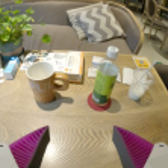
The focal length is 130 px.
Does the brown mug at (43, 81) lie farther from the camera than the red coaster at (100, 108)? Return a boolean.
false
Which has the lower depth value, the potted plant at (6, 26) or the zigzag cushion at (94, 20)? Tell me briefly.
The potted plant sits closer.
How far away does the surface at (26, 38) sit from the point where this was shot? (Unit: mm) Tell me briefly.
Its depth is about 1195mm.
Straight-line distance, the brown mug at (43, 81) to the potted plant at (6, 26)? (Unit: mm) Tell me briefly.
Just about 329mm.
